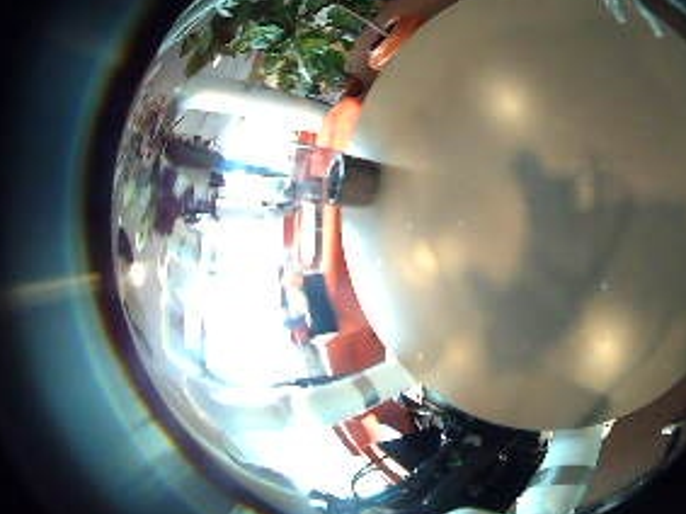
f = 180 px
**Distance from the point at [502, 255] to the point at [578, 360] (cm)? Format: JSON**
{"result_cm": 16}

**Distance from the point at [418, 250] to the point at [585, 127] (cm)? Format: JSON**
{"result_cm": 30}

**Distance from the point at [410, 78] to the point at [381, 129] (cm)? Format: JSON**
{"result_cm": 14}

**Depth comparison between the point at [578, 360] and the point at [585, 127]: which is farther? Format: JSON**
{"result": "point at [578, 360]"}

